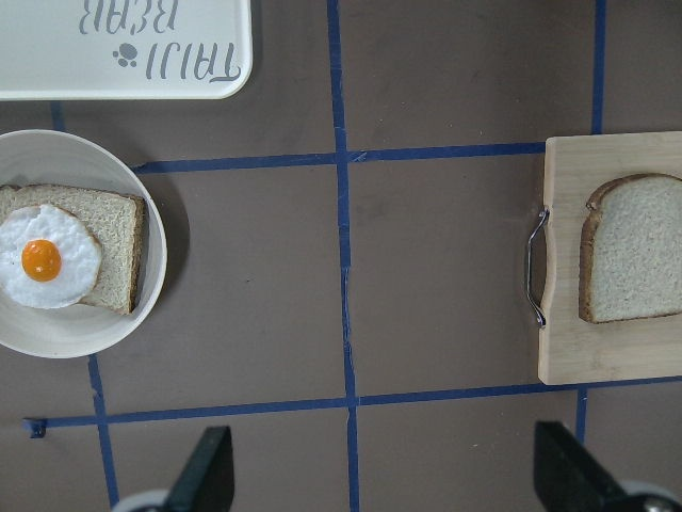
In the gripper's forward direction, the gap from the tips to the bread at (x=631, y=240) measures 0.296 m.
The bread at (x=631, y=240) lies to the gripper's right.
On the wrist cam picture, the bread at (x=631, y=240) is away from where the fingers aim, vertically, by 0.045 m up.
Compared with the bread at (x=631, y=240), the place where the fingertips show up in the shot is lower.
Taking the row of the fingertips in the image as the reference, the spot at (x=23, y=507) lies below it.
